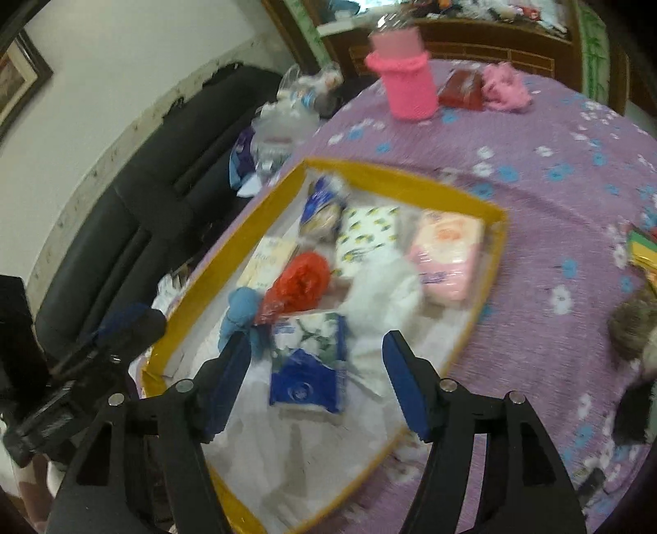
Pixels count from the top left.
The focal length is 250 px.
Give the pixel coordinates of a blue-and-white tissue pack. (Use "missing" if it's out of view.)
(308, 362)
Is the surface at (474, 100) nearer the camera than the tray near (411, 180) is? (Use "missing" if it's out of view.)
no
What's the depth to the surface at (450, 225)?
17.6 cm
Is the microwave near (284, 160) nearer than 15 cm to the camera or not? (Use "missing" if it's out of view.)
missing
What's the depth of the surface at (421, 96) in this frame?
26.6 cm
Which is more close to camera, the surface at (407, 68) or the red bag near (300, 283)? (Use "missing" if it's out of view.)
the red bag near (300, 283)
